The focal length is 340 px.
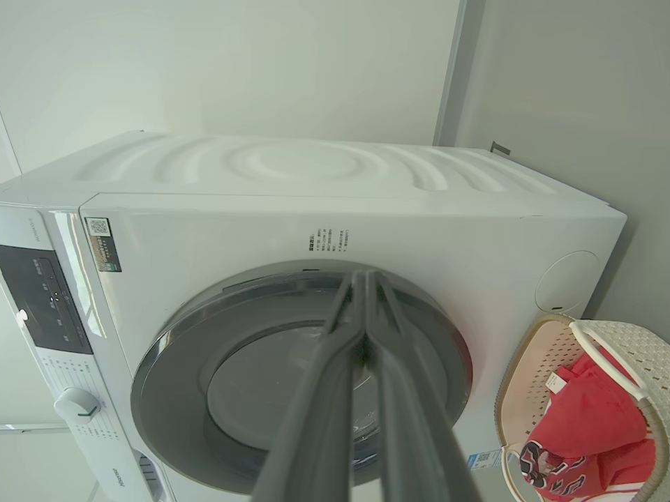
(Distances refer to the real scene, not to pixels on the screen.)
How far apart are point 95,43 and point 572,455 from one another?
1.056 m

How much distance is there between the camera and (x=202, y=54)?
2.384 ft

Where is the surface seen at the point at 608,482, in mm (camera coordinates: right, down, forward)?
(306, 261, 352)

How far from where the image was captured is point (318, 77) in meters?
0.750

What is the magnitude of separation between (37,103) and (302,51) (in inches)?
23.21

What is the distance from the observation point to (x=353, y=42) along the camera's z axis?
73.1cm

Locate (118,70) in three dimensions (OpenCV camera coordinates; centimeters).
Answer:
(-46.0, -38.5, 72.9)

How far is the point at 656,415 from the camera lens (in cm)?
25.0

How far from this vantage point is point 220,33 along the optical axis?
0.718 meters

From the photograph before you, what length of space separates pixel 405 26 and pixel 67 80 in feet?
2.407

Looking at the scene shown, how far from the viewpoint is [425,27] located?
0.733m

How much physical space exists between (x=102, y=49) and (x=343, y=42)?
1.653ft

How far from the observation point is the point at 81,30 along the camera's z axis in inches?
27.16

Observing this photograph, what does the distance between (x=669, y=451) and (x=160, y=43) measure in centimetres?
98.3

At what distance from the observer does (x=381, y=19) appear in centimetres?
71.8

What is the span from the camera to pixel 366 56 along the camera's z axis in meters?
0.742

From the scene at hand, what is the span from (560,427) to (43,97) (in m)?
1.093

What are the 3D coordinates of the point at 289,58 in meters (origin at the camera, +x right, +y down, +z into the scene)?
(-0.097, -0.419, 0.741)
